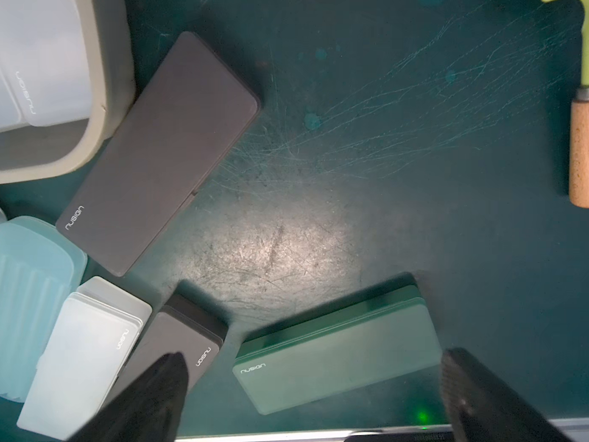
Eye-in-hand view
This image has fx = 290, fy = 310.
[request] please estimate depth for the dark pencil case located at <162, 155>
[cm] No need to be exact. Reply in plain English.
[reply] Along the camera's viewing axis, the dark pencil case located at <162, 155> is 22 centimetres out.
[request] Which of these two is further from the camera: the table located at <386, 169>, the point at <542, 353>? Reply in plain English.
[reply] In this photo, of the table located at <386, 169> and the point at <542, 353>, the more distant one is the point at <542, 353>.
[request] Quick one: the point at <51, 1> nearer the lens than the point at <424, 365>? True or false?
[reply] true
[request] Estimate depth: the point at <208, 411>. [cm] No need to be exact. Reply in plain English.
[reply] The point at <208, 411> has a depth from the camera of 35 centimetres.
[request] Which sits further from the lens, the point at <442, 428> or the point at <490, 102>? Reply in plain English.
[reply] Between the point at <490, 102> and the point at <442, 428>, the greater distance from the camera belongs to the point at <442, 428>.
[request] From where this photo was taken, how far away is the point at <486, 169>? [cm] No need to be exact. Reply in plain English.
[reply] The distance between the lens and the point at <486, 169> is 23 centimetres.
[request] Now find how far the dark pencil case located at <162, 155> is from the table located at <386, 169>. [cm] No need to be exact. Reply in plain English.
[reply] The distance of the table located at <386, 169> from the dark pencil case located at <162, 155> is about 18 centimetres.
